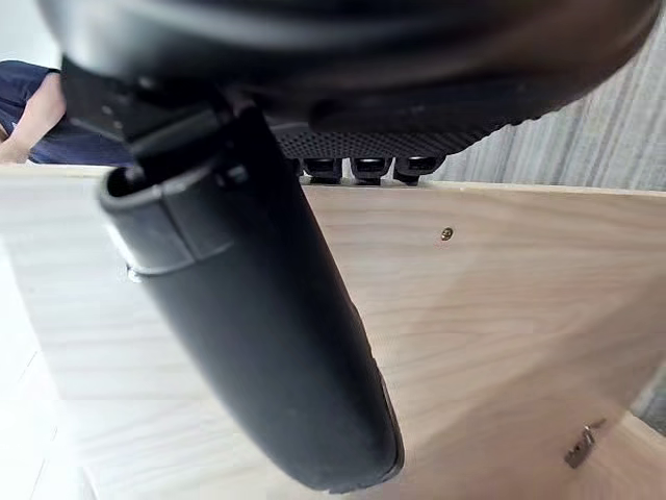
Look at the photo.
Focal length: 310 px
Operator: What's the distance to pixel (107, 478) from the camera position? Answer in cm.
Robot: The camera is separated from pixel (107, 478) by 20 centimetres.
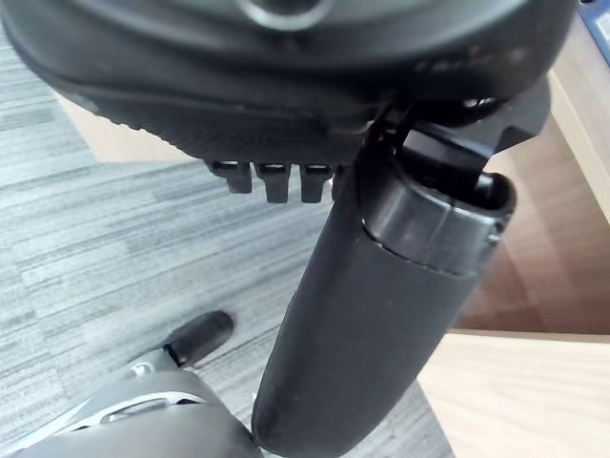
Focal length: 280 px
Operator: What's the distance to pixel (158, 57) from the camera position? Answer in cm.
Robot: The camera is separated from pixel (158, 57) by 4 centimetres.
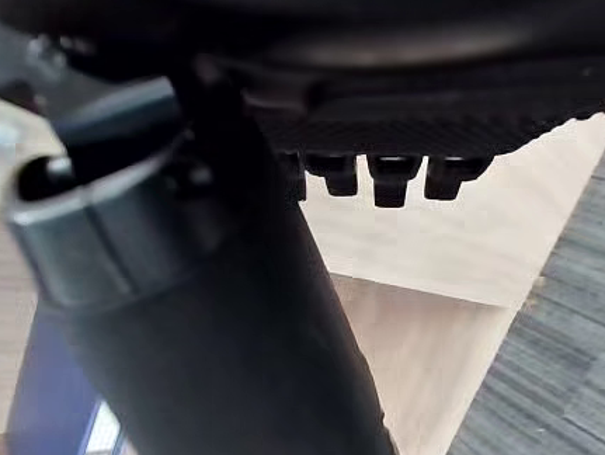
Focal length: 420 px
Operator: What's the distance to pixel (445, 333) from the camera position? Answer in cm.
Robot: The camera is separated from pixel (445, 333) by 63 centimetres.
